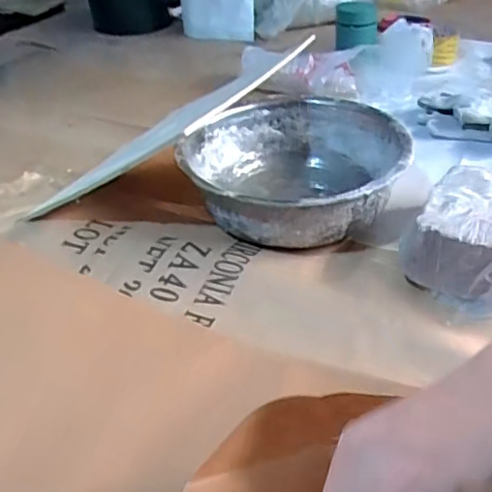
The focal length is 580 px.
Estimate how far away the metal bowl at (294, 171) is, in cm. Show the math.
Opposite edges: (175, 161), (413, 145)
Physical size ≈ 23.6 cm
Size in the image = √((413 - 175)² + (161 - 145)²) = 239 px
Distance = focal length × physical size / size in the image = 580 × 23.6 / 239 = 57.3 cm
